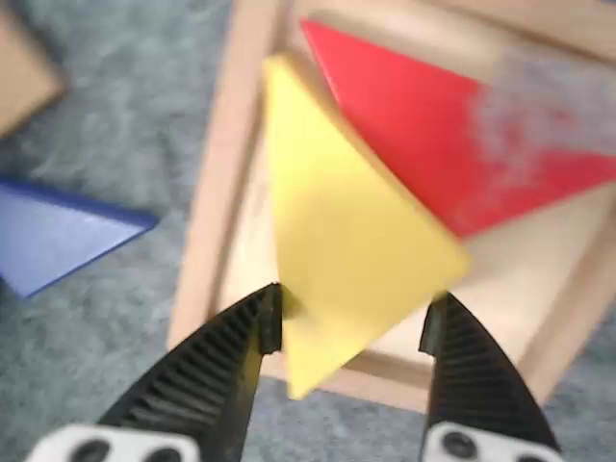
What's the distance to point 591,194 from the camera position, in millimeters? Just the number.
124
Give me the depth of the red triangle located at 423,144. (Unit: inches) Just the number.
4.3
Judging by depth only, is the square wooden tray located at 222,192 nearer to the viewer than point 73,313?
Yes
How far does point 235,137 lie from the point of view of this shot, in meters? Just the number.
0.110
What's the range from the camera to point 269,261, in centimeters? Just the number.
13.1
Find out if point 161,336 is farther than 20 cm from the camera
No
